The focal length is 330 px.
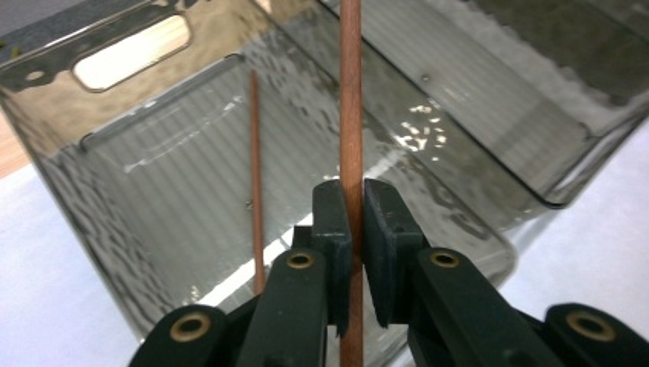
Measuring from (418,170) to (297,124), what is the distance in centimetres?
12.0

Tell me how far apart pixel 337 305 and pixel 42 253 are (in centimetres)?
24.0

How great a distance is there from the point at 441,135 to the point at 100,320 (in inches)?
9.42

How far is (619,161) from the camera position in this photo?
27.1 centimetres

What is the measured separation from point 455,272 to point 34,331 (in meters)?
0.254

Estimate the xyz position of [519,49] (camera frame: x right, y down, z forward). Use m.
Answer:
(0.171, -0.118, 0.289)

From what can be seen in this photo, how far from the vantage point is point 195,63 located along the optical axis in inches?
10.88

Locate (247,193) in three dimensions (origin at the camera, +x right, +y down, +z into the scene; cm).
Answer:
(-5.6, 0.7, 24.3)

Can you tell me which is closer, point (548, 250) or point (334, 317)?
point (334, 317)

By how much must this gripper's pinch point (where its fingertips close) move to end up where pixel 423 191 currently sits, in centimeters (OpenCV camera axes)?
(4.6, -0.3, 7.5)

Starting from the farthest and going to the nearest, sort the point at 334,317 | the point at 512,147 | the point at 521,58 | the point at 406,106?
the point at 521,58, the point at 512,147, the point at 406,106, the point at 334,317

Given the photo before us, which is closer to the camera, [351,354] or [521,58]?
[351,354]

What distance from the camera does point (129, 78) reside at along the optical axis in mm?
249

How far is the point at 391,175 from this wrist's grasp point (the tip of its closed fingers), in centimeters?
9.9

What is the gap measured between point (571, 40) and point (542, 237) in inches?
5.99

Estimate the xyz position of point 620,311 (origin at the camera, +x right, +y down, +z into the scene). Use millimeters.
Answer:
(201, 86, 224)

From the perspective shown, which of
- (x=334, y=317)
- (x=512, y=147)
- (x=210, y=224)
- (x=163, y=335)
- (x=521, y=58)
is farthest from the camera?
(x=521, y=58)

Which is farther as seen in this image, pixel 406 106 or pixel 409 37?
pixel 409 37

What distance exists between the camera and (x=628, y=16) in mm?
241

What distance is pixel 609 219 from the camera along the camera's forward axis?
25.0cm

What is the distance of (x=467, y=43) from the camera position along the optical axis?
1.029 feet

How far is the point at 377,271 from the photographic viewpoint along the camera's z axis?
7.9 cm

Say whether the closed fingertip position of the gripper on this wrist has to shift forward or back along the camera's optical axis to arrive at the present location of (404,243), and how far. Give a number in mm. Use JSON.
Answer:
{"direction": "back", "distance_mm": 42}

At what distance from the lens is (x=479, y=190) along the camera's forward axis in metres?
0.203

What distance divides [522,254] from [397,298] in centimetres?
20.8

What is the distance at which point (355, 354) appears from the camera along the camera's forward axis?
0.295 ft

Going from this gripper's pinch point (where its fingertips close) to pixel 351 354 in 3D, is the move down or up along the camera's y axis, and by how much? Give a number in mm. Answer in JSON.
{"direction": "down", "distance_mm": 39}
